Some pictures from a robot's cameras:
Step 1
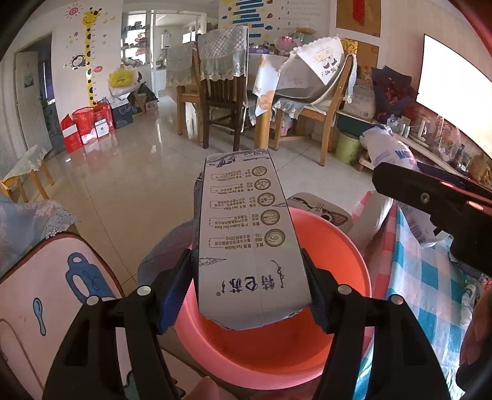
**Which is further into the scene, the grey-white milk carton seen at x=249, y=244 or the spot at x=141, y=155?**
spot at x=141, y=155

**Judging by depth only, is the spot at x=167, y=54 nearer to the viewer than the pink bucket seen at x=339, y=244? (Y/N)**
N

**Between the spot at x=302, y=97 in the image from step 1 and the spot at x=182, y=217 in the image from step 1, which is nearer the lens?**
spot at x=182, y=217 in the image from step 1

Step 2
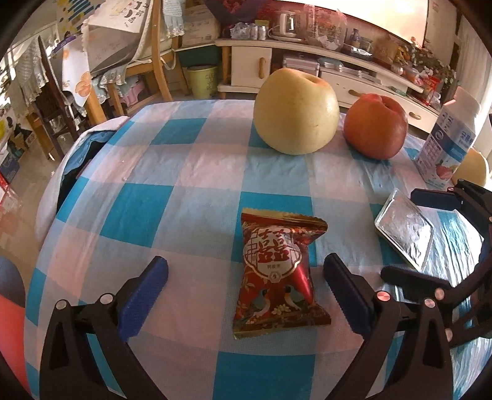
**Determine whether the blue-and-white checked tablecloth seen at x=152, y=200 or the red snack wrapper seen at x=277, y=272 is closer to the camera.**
red snack wrapper

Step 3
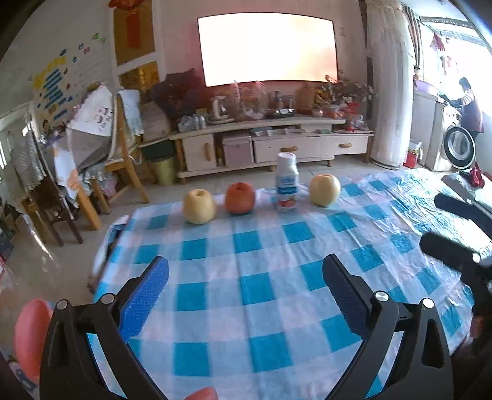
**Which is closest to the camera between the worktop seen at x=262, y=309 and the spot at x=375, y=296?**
spot at x=375, y=296

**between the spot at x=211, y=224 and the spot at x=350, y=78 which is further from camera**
spot at x=350, y=78

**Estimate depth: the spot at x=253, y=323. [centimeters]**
23.5

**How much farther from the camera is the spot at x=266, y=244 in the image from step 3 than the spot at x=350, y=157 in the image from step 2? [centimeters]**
19.4

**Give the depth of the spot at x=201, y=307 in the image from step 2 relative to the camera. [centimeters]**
9.4

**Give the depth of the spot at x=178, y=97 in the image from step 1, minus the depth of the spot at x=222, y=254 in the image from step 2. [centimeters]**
140.6

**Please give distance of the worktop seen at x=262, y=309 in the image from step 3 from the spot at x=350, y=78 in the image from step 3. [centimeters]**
196.8

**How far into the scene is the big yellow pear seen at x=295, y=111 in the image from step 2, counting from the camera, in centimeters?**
12.7

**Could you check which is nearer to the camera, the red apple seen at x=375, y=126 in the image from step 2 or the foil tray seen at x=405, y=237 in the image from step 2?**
foil tray

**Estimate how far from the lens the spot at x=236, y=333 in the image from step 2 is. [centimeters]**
8.4

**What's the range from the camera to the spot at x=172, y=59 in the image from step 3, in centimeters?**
119.5

